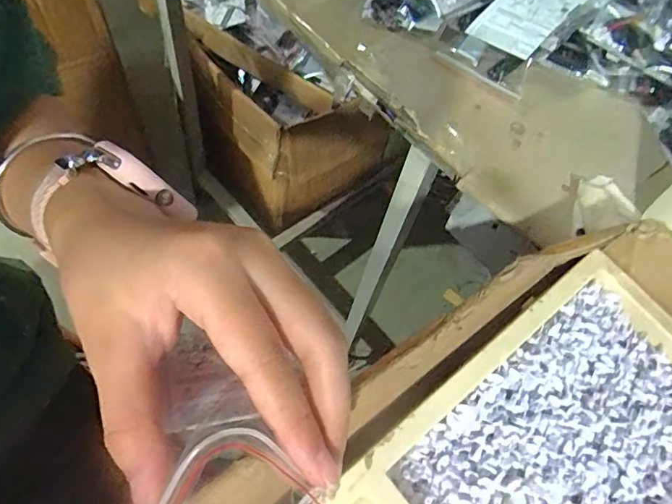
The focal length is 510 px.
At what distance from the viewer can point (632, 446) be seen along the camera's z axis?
0.723 feet

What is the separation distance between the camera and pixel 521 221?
29.5cm

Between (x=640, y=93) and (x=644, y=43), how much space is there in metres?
0.035

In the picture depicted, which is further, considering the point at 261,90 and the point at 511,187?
the point at 261,90

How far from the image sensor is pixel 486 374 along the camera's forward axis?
8.66 inches

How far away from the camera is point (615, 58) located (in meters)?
0.355

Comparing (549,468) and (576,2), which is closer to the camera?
(549,468)

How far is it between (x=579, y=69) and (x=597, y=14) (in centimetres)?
4.0

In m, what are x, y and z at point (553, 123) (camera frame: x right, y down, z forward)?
(0.150, -0.089, 0.342)

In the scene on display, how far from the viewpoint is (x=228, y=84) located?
0.906m

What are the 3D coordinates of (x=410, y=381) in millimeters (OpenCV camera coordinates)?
(33, 58, 223)

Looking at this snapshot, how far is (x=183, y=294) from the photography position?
0.153m

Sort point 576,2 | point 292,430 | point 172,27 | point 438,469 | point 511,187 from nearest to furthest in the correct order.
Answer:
point 292,430 < point 438,469 < point 511,187 < point 576,2 < point 172,27

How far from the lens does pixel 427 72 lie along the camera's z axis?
0.353 meters

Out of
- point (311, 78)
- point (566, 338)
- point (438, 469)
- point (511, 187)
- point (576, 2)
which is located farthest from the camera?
point (311, 78)

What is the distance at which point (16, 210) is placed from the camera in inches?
10.89

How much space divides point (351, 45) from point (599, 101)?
0.188 metres

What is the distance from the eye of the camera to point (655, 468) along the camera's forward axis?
0.712ft

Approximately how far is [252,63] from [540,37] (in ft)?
2.142

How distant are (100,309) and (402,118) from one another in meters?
0.228

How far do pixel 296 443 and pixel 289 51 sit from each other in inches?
33.20

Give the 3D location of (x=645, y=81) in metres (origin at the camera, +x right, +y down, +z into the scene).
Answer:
(0.228, -0.125, 0.360)

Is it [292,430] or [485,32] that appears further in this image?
[485,32]
